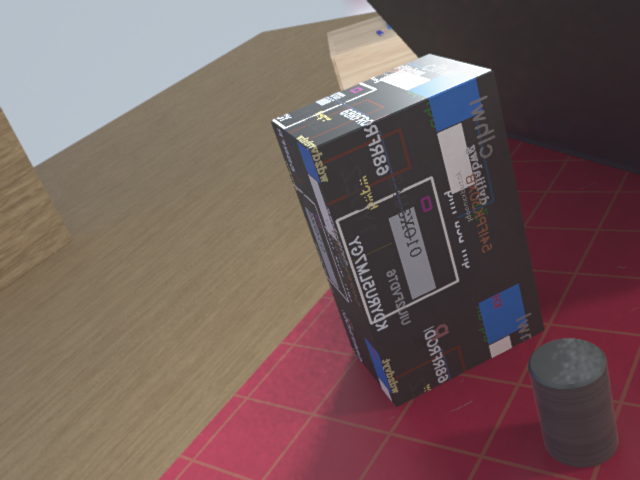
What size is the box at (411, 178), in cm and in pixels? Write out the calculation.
Actual size ≈ 17.6 cm
Edges: (375, 77), (478, 364)
Apparent size = √((478 - 375)² + (364 - 77)²) = 305 px
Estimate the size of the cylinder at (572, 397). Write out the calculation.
Actual size ≈ 6.0 cm
Edges: (563, 339), (584, 466)
Apparent size = √((584 - 563)² + (466 - 339)²) = 129 px
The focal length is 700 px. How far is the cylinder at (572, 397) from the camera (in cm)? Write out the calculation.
Distance from the camera = focal length × actual size / apparent size = 700 × 6.0 / 129 = 32.6 cm
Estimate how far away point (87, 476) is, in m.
1.759
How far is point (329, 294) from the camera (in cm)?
53.1
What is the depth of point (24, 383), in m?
2.244
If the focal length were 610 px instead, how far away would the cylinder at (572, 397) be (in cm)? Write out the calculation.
Distance from the camera = focal length × actual size / apparent size = 610 × 6.0 / 129 = 28.4 cm
